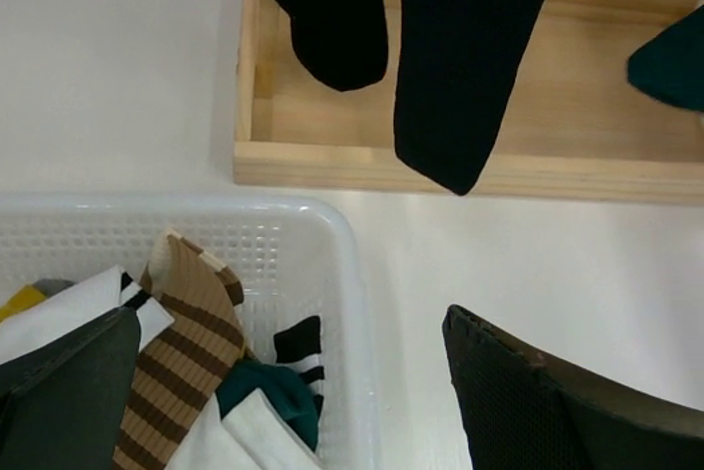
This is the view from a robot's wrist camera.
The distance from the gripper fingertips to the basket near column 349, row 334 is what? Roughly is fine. 192 millimetres
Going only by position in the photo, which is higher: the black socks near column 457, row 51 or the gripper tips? the black socks near column 457, row 51
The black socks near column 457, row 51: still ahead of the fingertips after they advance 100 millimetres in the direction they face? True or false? true
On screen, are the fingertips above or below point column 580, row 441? above
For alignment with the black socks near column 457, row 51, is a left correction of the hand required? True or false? false
